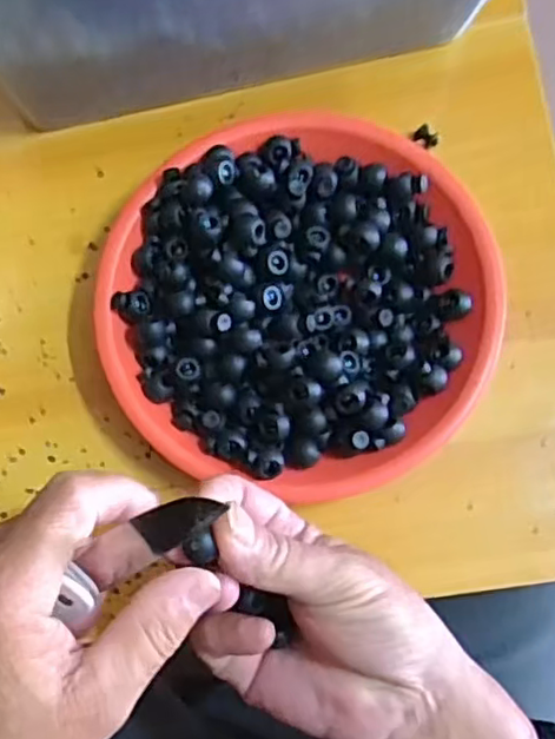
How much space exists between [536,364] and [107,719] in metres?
0.284

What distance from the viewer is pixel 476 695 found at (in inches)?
11.81

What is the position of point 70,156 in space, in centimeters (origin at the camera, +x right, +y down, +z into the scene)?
(-11.9, -11.8, 42.5)

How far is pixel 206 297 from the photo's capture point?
380 millimetres

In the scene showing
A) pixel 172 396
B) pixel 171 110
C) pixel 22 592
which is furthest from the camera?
pixel 171 110

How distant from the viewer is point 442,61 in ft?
1.488

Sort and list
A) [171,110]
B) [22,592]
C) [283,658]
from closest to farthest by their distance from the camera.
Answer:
1. [22,592]
2. [283,658]
3. [171,110]

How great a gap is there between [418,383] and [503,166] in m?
0.130

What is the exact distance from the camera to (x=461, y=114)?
1.474 feet

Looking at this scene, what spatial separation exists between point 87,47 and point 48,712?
0.997 feet

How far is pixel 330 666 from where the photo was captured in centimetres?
29.4

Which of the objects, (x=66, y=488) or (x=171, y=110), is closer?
(x=66, y=488)

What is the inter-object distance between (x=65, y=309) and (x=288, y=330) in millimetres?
123

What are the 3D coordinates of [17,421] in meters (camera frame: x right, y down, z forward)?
(-0.142, 0.029, 0.387)

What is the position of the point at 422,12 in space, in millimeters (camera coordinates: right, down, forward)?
(66, -173, 421)

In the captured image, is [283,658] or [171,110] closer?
[283,658]

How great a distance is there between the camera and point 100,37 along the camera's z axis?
37.0cm

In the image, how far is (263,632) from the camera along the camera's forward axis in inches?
11.19

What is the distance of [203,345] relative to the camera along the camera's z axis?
380 millimetres

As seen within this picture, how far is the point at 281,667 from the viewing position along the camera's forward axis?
0.990ft

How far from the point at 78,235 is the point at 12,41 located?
0.100m

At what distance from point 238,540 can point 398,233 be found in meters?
0.204
